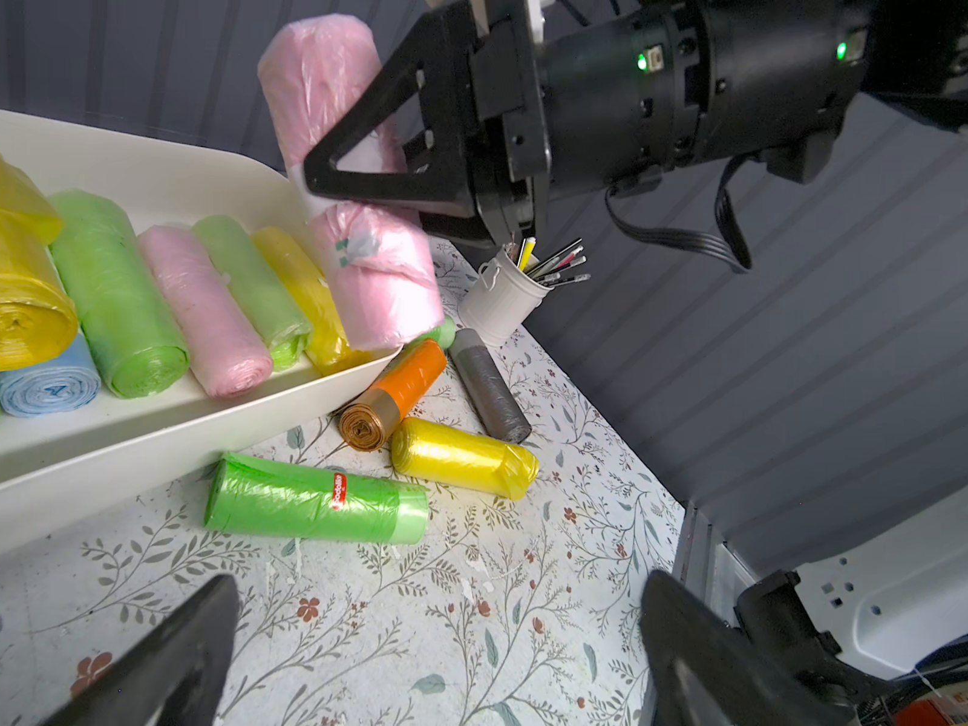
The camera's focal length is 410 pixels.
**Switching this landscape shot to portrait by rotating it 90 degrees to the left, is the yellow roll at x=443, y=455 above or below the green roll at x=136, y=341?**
Above

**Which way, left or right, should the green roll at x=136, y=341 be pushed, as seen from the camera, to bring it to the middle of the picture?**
Right

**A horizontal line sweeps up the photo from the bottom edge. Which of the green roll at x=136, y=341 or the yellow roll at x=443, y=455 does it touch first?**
The yellow roll

